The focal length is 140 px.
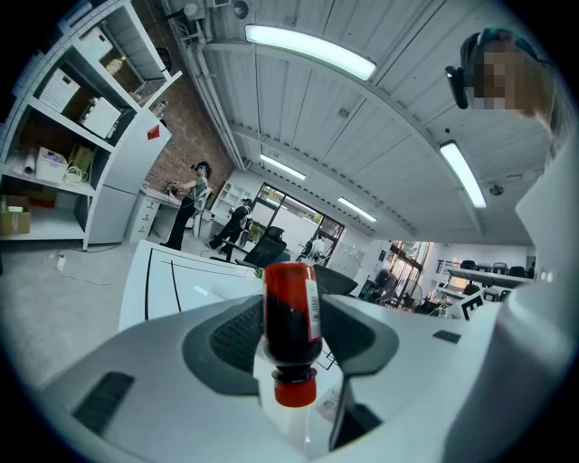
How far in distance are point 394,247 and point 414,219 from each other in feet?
8.046

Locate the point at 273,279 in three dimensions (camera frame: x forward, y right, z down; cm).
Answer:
(9.5, -1.2, 3.6)

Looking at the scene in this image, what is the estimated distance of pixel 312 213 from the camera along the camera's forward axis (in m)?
4.491

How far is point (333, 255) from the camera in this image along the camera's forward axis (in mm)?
4442

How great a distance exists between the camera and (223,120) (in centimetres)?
202.5

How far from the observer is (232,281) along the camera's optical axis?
1.668ft

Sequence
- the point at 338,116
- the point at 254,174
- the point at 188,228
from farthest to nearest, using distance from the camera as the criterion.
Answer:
the point at 254,174
the point at 188,228
the point at 338,116

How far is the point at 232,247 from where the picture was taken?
5.339ft

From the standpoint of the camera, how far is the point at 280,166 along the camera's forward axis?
3018mm

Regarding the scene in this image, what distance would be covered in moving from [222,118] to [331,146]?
2.112 meters

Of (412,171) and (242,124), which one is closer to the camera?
(412,171)

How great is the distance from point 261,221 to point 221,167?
2046 mm

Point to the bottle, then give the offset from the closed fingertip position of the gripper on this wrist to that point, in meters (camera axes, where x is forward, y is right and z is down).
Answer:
(291, 329), offset (-0.030, -0.007, 0.014)

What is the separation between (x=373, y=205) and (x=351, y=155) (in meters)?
1.461

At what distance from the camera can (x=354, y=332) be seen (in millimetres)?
64

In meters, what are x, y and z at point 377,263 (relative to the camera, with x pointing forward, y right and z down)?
(4.598, 3.349, 1.283)

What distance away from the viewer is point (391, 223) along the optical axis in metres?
3.465

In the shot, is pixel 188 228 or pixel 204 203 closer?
pixel 204 203
